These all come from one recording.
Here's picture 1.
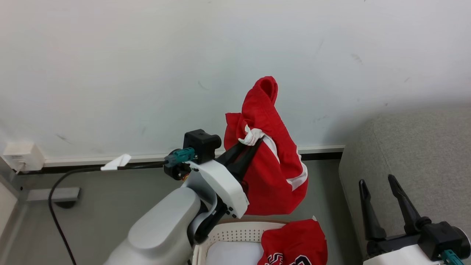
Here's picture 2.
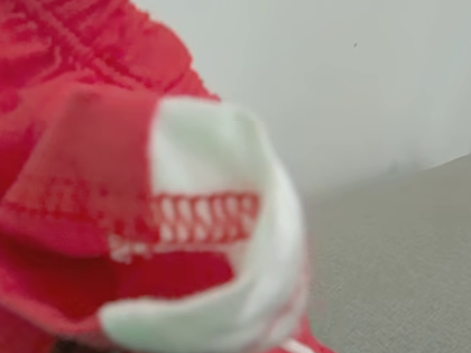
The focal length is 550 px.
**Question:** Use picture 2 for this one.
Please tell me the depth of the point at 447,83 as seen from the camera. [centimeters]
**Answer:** Around 136.6 cm.

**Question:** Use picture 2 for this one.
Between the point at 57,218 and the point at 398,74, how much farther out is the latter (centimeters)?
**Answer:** It's 105.6 cm deeper.

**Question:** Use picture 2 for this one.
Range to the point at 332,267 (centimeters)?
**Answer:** About 64.9 cm.

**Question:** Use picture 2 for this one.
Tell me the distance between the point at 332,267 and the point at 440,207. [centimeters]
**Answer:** They're about 28.0 cm apart.

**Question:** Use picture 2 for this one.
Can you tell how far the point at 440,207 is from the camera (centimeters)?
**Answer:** Depth: 85.4 cm.

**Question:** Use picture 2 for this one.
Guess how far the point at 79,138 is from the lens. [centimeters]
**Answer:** Somewhere near 8.5 cm.

